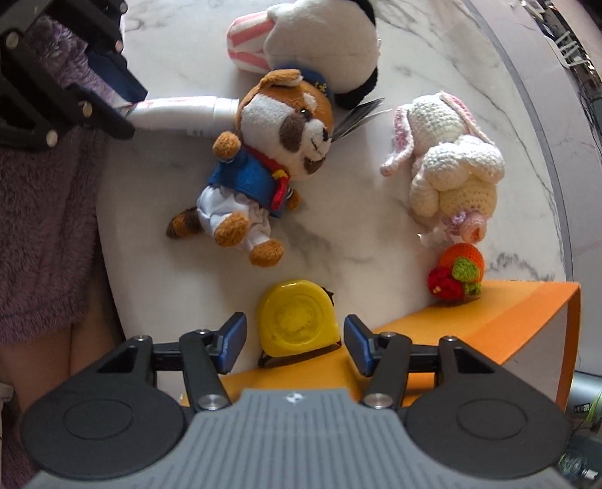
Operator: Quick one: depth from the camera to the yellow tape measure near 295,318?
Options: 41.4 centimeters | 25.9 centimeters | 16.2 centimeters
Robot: 16.2 centimeters
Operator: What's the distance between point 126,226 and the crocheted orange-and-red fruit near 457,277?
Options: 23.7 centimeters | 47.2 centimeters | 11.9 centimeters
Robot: 23.7 centimeters
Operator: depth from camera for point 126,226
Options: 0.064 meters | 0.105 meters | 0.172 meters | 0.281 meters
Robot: 0.172 meters
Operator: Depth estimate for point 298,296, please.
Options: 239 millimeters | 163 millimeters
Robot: 163 millimeters
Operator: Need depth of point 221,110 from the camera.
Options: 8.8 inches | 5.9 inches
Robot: 5.9 inches
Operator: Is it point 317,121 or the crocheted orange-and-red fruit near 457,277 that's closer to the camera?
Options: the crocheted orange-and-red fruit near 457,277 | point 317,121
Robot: point 317,121
